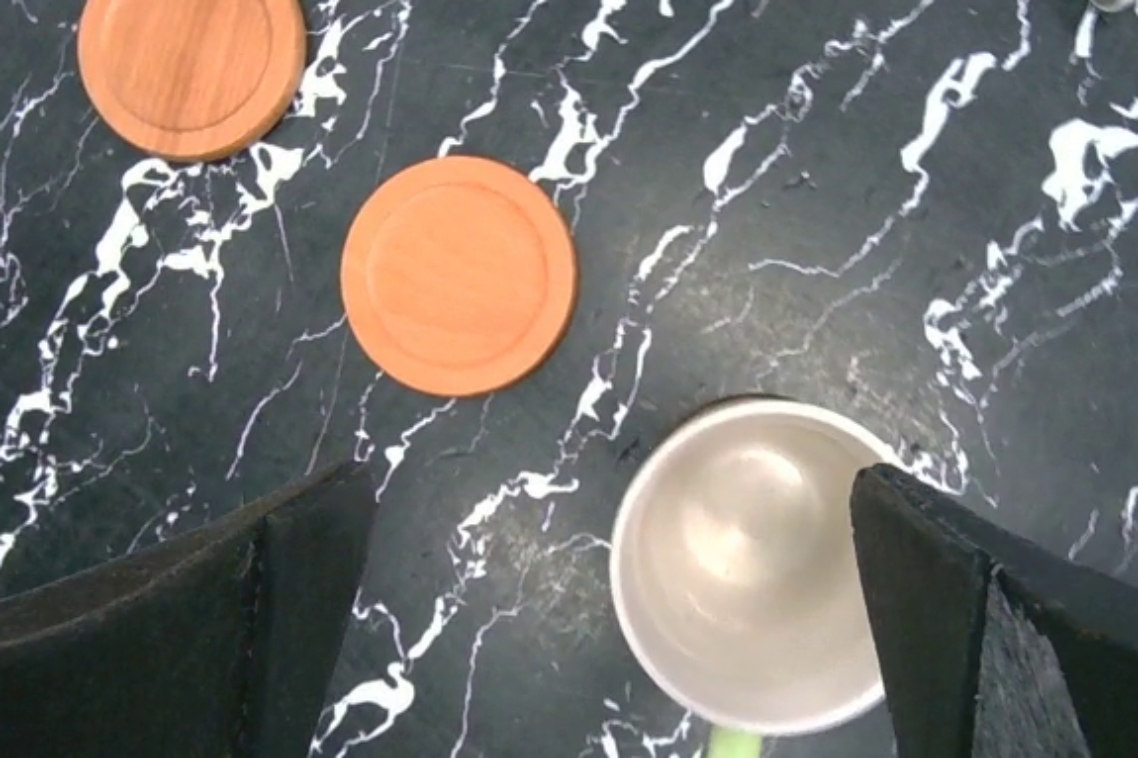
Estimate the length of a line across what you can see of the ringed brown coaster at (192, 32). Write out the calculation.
Real size: about 9.1 cm
Opposite edges: (78, 45), (303, 45)
Apparent size = 303 - 78 = 225 px
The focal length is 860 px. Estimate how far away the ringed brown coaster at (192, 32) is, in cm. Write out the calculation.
Distance from the camera = focal length * real size / apparent size = 860 * 9.1 / 225 = 34.8 cm
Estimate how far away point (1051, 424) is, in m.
0.311
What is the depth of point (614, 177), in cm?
32.4
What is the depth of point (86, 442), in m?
0.336
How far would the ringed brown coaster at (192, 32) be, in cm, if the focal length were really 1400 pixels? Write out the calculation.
Distance from the camera = focal length * real size / apparent size = 1400 * 9.1 / 225 = 56.6 cm
